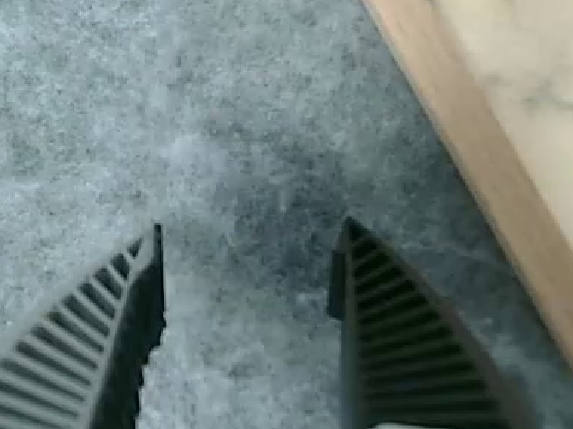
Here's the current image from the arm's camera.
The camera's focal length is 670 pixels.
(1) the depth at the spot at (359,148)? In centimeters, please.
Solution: Around 14.2 cm
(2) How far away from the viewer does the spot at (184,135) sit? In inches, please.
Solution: Around 5.8 in
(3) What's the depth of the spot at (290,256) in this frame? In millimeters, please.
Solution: Around 140 mm
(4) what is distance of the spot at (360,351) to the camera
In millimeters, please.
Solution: Around 101 mm
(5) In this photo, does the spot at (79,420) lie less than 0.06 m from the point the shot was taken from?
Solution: No
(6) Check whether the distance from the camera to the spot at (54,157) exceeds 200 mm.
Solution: No
